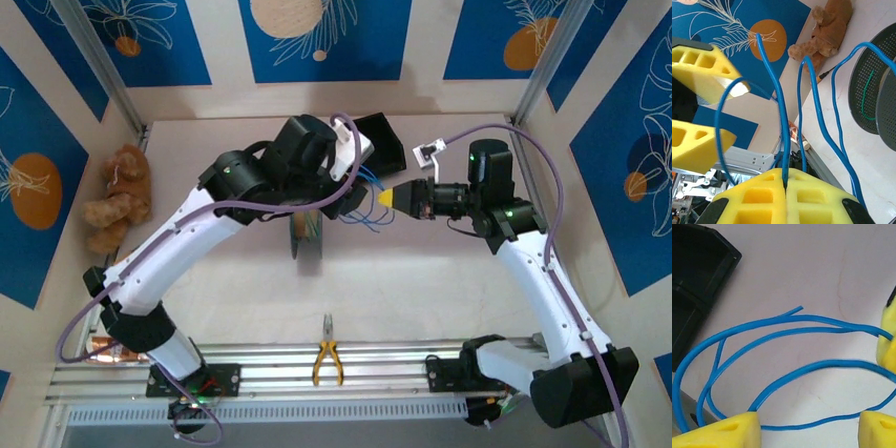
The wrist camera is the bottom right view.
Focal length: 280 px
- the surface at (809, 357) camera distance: 47 cm
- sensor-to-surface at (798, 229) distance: 57 cm
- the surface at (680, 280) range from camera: 44 cm
